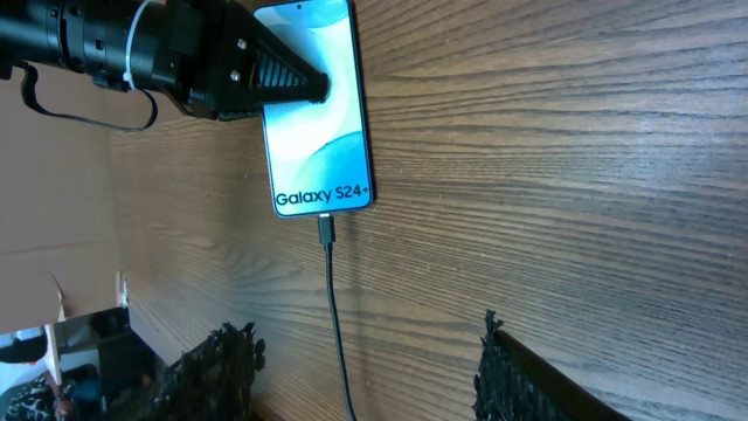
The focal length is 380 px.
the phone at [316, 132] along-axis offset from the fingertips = 215 millimetres.
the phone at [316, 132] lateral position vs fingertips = Left 43 millimetres.
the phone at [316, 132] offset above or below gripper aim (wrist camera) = Up 4 millimetres.
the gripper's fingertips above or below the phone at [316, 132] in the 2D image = Below.
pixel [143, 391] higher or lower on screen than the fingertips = Lower.
